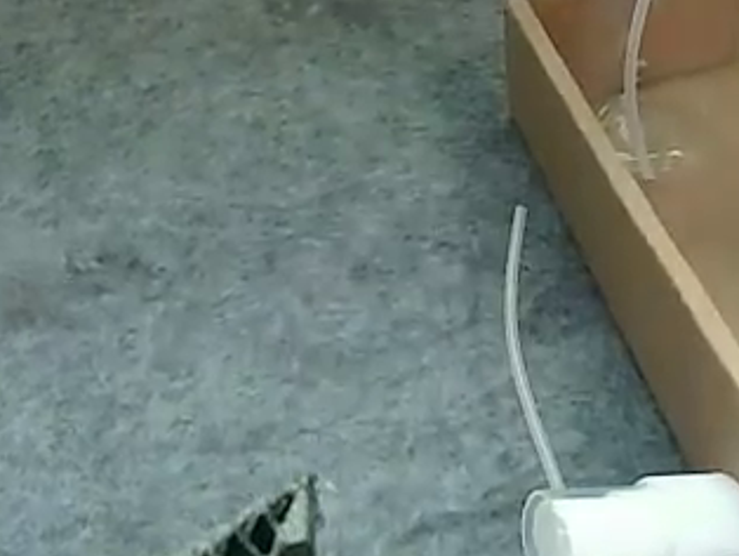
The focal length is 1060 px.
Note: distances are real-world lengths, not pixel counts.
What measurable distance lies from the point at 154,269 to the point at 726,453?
16.1cm

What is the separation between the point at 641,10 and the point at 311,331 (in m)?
0.12

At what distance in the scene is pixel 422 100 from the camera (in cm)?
34.0

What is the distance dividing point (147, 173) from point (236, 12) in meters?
0.08

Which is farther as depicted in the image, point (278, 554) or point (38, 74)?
point (38, 74)

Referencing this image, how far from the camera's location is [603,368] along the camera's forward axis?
0.874 feet

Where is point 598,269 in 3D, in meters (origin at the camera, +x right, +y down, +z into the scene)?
(0.059, -0.002, 0.276)

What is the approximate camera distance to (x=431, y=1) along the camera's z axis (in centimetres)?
37.3

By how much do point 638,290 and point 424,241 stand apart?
0.230 ft

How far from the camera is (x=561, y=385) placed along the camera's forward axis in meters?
0.26

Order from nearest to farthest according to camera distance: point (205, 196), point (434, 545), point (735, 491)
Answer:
point (735, 491) → point (434, 545) → point (205, 196)

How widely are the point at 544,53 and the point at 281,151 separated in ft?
0.28

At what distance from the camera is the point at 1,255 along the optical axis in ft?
1.02

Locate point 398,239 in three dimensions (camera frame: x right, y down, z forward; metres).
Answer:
(0.008, -0.011, 0.301)

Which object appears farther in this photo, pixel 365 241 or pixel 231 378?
pixel 365 241

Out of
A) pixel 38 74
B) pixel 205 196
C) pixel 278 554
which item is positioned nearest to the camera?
pixel 278 554

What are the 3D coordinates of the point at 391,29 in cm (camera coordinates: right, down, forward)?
(0.7, -8.3, 36.5)

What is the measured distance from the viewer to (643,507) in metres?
0.21

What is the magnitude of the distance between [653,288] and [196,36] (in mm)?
198

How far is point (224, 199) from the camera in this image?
317mm

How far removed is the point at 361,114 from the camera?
33.7 cm

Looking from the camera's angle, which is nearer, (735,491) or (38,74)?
(735,491)

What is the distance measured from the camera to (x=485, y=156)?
32.1 cm
